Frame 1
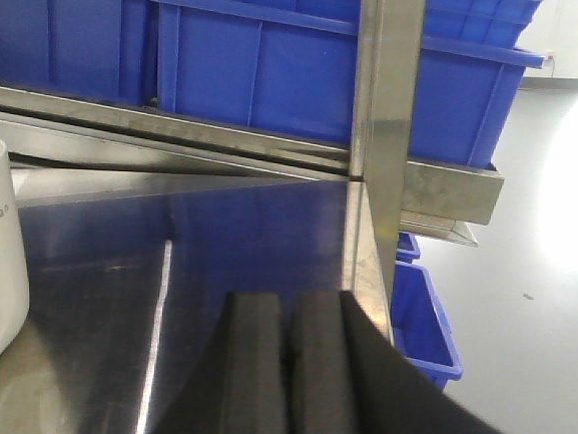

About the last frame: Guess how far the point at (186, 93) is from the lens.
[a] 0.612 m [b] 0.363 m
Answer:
a
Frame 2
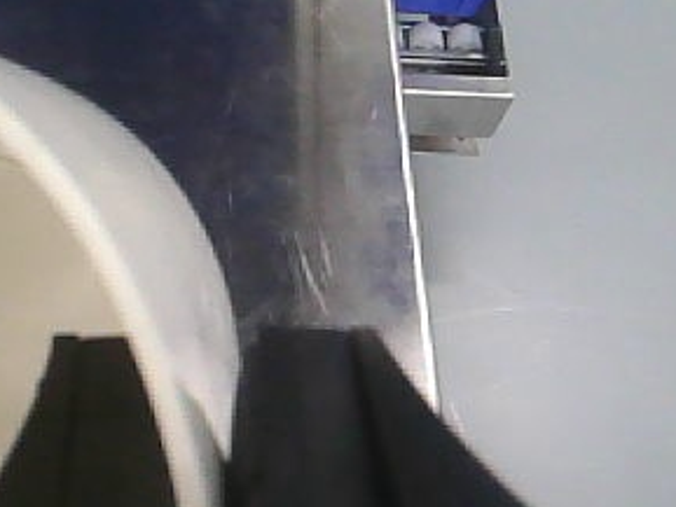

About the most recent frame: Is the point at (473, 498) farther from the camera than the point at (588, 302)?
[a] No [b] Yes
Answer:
a
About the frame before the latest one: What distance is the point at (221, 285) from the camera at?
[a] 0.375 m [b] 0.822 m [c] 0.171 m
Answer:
a
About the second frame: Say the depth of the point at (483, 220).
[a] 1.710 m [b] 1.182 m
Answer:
b
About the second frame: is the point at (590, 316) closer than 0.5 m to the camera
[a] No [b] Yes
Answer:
a
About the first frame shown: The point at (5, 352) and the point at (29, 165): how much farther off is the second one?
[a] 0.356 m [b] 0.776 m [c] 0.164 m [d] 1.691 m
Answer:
a
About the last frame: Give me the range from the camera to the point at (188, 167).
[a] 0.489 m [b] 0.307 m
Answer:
b
